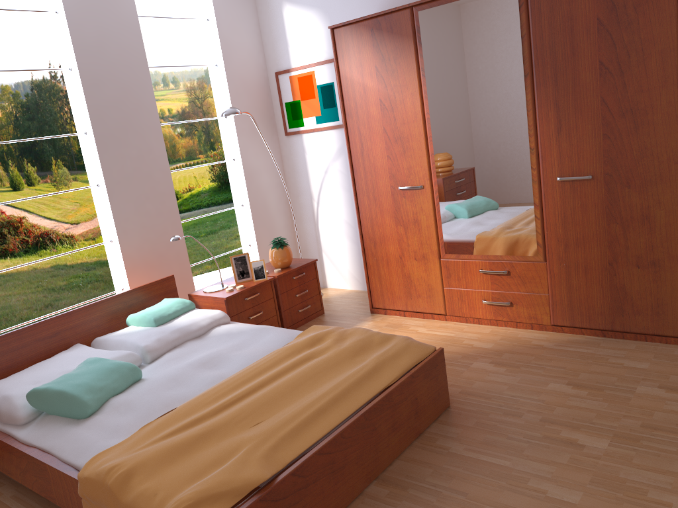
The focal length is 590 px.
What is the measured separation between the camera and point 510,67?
319cm

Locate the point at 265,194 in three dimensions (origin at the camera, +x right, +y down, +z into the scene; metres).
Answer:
(-0.61, -0.50, 4.89)

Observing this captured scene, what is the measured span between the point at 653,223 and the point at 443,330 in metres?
1.36

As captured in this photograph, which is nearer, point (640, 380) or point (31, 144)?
point (640, 380)

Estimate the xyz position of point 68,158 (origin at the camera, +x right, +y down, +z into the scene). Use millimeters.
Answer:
(-2578, -912, 5598)

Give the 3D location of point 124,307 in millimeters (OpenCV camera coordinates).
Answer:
(-1321, 328, 3611)

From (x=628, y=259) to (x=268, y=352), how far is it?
1936 millimetres

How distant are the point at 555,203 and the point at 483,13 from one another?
1.11m

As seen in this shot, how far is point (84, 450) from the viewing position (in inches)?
88.1

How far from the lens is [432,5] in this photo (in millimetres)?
3378

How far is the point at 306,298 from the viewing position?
427cm

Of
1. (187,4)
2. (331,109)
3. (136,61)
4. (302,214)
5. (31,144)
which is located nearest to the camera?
(136,61)

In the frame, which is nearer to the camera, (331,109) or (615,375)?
(615,375)

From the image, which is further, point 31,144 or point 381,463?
point 31,144

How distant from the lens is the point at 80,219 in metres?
5.71

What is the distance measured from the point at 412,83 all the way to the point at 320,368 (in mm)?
1911

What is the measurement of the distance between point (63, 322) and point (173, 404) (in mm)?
1178

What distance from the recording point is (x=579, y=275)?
10.7 feet

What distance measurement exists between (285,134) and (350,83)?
1186 millimetres

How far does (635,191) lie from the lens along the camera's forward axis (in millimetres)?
2982

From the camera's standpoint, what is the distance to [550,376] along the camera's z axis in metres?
2.92

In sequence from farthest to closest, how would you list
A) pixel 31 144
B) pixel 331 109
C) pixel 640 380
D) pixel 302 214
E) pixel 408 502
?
pixel 31 144 → pixel 302 214 → pixel 331 109 → pixel 640 380 → pixel 408 502

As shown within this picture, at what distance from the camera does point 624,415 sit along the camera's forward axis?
8.16 feet
